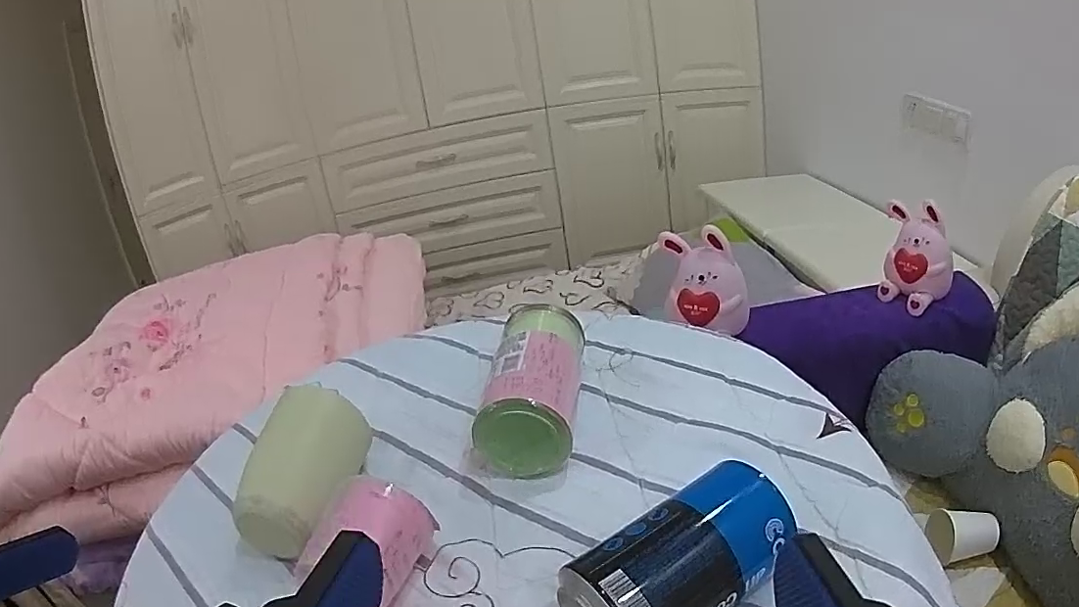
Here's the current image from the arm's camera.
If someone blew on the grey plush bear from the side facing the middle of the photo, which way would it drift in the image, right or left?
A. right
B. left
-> A. right
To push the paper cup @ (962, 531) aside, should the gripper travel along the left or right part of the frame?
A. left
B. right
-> B. right
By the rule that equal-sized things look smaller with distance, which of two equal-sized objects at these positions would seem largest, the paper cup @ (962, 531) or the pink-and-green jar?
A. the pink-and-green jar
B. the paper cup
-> A. the pink-and-green jar
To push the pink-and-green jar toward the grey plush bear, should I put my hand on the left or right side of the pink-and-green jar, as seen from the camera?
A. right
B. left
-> B. left
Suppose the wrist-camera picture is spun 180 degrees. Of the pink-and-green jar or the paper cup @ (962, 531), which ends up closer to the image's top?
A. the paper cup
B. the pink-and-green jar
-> A. the paper cup
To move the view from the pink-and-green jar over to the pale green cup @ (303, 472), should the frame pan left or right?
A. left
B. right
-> A. left
